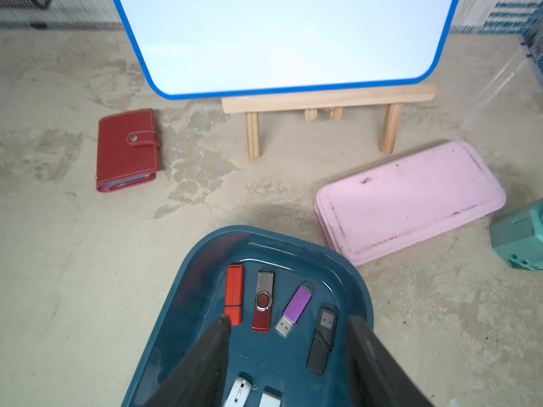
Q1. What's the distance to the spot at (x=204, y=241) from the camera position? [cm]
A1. 21.3 centimetres or so.

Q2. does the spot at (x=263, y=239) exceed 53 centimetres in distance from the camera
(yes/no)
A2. no

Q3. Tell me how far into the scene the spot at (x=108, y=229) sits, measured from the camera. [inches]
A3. Estimated at 11.9 inches.

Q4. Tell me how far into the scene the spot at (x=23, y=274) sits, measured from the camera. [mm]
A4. Close to 291 millimetres.

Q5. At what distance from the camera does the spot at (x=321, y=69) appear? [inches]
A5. The spot at (x=321, y=69) sits about 9.0 inches away.

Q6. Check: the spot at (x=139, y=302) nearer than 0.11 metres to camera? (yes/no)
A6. no

